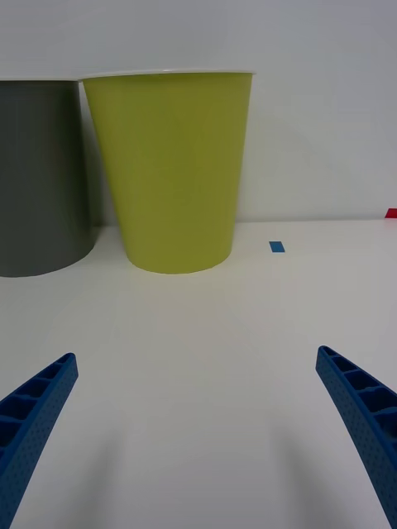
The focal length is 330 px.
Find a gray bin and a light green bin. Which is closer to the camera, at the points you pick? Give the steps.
Gray bin: pixel (45, 212), depth: about 40.0 cm
Light green bin: pixel (173, 164), depth: about 34.9 cm
Compare the depths: 34.9 < 40.0
Closer: light green bin
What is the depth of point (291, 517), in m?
0.182
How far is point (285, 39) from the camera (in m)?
0.452
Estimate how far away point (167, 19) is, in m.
0.438
